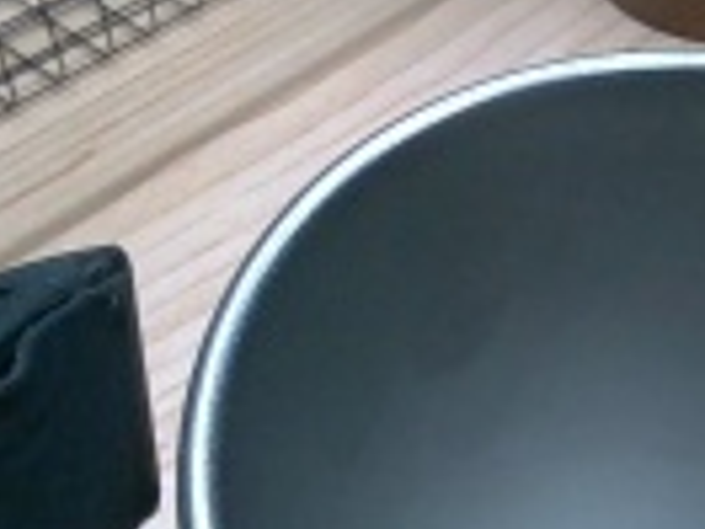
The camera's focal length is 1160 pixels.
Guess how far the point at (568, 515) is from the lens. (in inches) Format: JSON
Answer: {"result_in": 6.0}
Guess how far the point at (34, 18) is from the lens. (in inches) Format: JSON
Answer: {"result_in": 12.3}
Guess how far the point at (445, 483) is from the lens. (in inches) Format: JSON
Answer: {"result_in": 5.5}
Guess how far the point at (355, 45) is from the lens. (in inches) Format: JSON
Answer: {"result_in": 11.8}
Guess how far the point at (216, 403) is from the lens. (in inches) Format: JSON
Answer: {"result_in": 3.1}
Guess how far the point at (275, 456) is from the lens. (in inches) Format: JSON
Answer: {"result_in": 3.8}
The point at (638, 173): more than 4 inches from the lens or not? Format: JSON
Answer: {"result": true}
